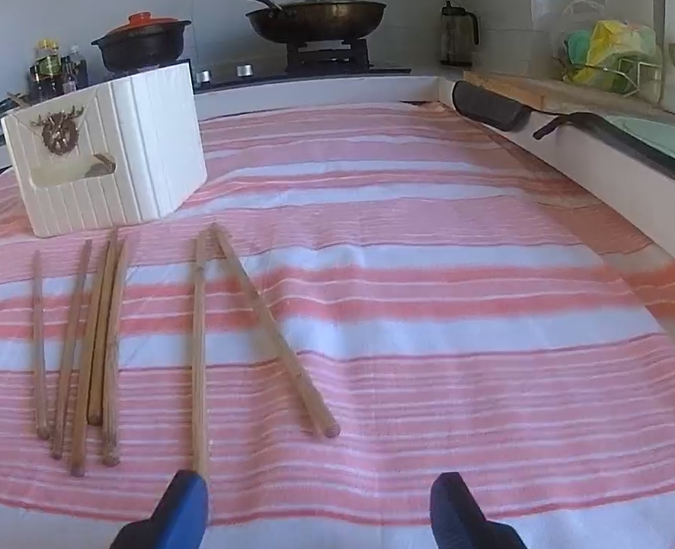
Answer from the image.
[INFO] closer: the point at (289, 113) or the point at (153, 307): The point at (153, 307).
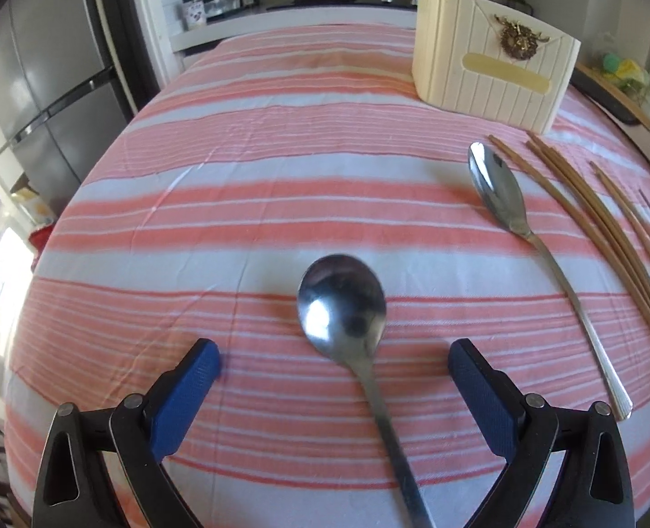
[INFO] closer: the point at (194, 88) or the point at (149, 382): The point at (149, 382).
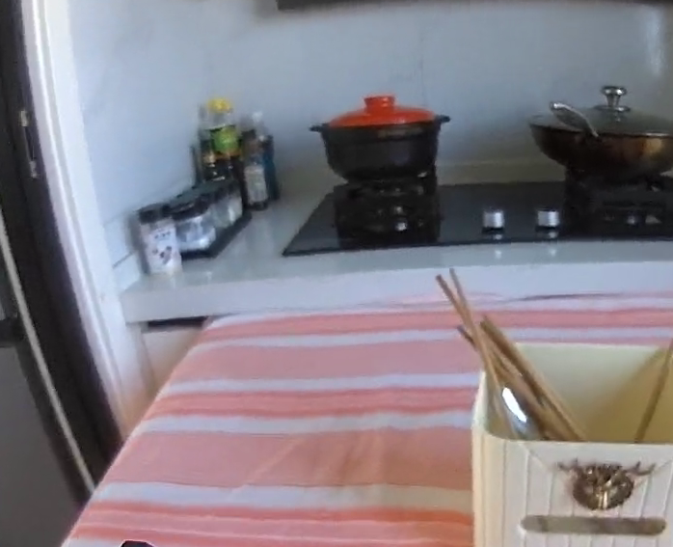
[INFO] closer: the point at (229, 291) or the point at (483, 116): The point at (229, 291).
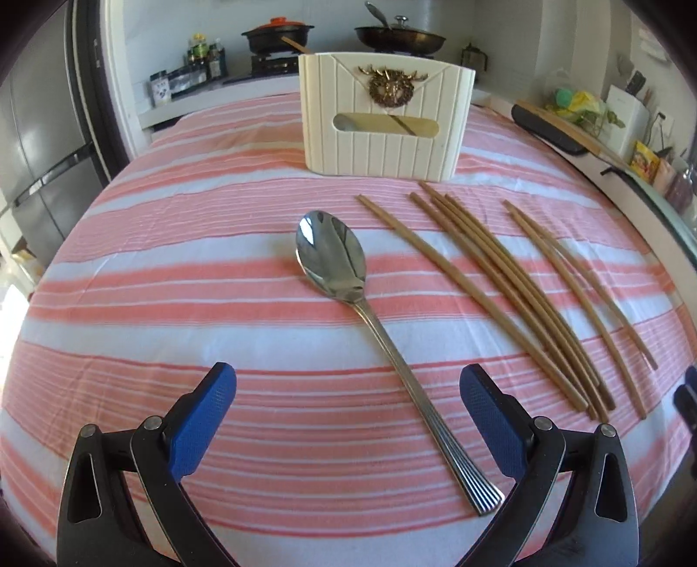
[INFO] closer: the point at (400, 466) or the point at (301, 258): The point at (400, 466).
